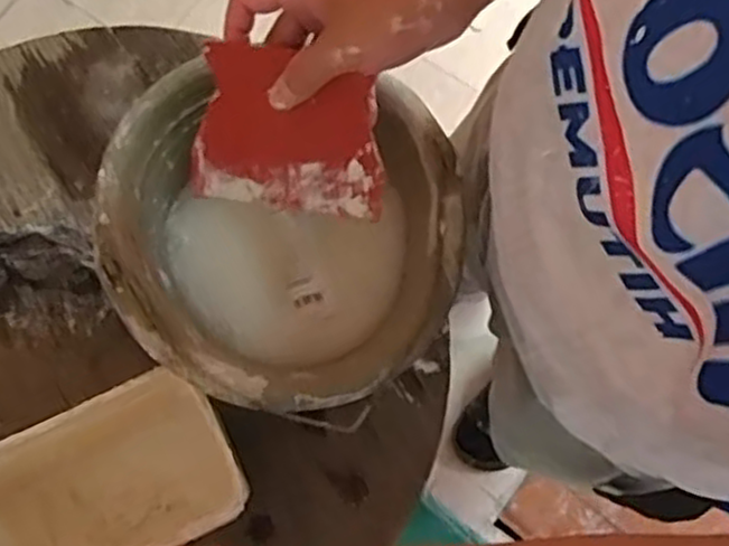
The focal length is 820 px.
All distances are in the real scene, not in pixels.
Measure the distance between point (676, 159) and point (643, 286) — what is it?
6.4 centimetres

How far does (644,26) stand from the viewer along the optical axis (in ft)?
1.019

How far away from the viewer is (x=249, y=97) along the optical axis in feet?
1.643

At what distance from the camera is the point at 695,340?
337mm

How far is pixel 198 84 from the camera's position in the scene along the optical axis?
23.15 inches

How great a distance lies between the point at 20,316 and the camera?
0.695m

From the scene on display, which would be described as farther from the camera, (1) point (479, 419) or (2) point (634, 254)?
(1) point (479, 419)

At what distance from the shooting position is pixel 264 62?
486 mm

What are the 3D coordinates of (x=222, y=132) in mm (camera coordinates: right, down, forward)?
(-90, -89, 516)

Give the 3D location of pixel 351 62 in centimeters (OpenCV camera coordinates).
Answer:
(-0.8, -11.7, 45.2)

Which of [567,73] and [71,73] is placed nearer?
[567,73]

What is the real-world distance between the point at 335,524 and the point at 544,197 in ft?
1.346

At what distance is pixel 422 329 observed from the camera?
53.1 centimetres

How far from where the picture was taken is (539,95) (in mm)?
377

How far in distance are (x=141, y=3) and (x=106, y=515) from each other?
51.74 inches

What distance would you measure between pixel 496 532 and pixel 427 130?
97.6cm

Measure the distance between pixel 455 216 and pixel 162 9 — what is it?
133.5 centimetres

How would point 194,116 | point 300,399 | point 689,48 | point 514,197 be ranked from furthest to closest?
1. point 194,116
2. point 300,399
3. point 514,197
4. point 689,48

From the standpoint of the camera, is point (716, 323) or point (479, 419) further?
point (479, 419)

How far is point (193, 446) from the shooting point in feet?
2.159

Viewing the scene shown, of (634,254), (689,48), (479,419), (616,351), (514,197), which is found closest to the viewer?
(689,48)

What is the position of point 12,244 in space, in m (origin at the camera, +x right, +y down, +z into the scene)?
(-0.287, -0.023, 0.656)

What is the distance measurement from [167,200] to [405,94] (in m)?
0.201
